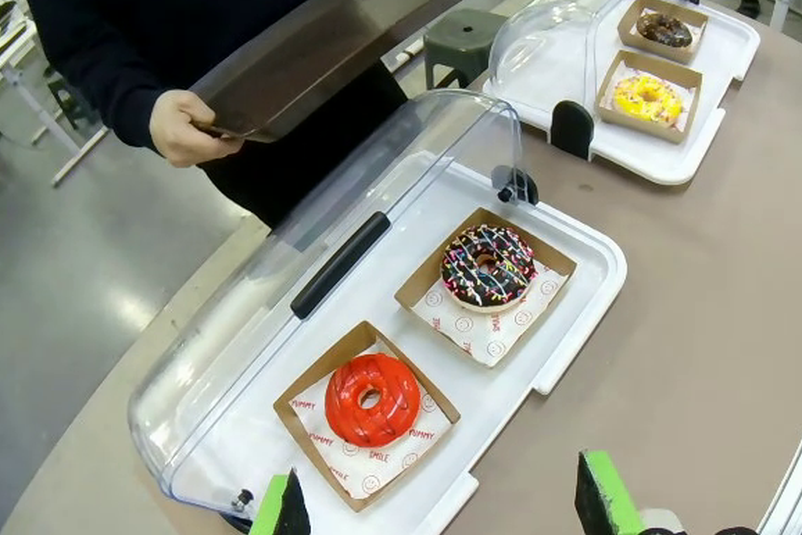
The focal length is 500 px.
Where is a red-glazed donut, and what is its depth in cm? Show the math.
Position in the image: (368, 375)
Opposite edges: (325, 400), (419, 400)
Size in pixels = 419 − 325 = 94 px
Actual size ≈ 9.1 cm
Depth = focal length × actual size / size in pixels = 500 × 9.1 / 94 = 48.4 cm
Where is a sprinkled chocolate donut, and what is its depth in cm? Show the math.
Position in the image: (489, 270)
Opposite edges: (456, 299), (518, 237)
Size in pixels = √((518 − 456)² + (299 − 237)²) = 88 px
Actual size ≈ 9.0 cm
Depth = focal length × actual size / size in pixels = 500 × 9.0 / 88 = 51.1 cm
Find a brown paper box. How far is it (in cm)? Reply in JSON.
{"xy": [365, 334], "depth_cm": 49.9}
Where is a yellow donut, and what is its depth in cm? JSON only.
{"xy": [645, 97], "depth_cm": 57.5}
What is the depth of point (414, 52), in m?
2.221
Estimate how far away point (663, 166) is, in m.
0.544
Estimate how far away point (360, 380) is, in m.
0.467
